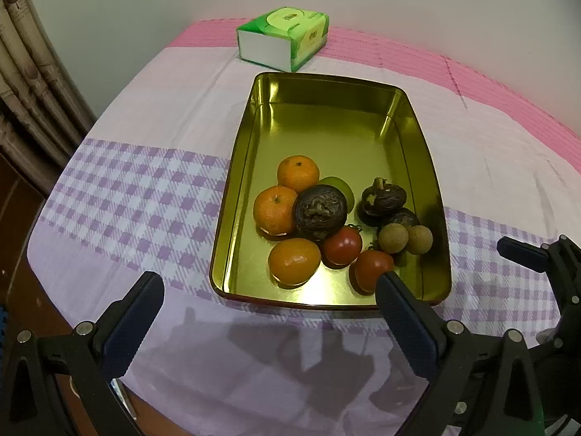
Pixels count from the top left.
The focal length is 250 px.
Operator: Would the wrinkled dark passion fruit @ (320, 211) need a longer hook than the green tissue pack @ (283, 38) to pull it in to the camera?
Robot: No
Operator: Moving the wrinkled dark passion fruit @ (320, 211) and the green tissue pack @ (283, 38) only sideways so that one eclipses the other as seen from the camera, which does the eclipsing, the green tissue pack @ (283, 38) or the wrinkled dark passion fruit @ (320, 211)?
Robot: The wrinkled dark passion fruit
